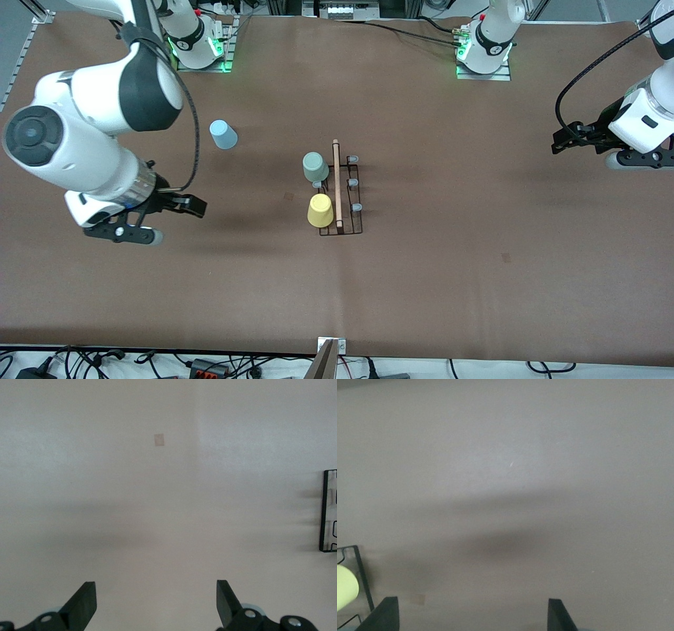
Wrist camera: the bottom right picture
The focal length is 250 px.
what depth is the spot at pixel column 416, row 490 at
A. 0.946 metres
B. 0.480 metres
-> B
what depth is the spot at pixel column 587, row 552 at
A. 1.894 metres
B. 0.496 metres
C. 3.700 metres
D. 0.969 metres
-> B
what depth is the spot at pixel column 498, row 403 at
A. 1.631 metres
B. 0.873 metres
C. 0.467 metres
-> C
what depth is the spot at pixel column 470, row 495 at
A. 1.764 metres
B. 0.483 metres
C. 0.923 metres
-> B
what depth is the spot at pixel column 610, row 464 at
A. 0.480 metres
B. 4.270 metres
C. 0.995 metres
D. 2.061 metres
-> A
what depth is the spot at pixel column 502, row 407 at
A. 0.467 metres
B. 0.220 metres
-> A
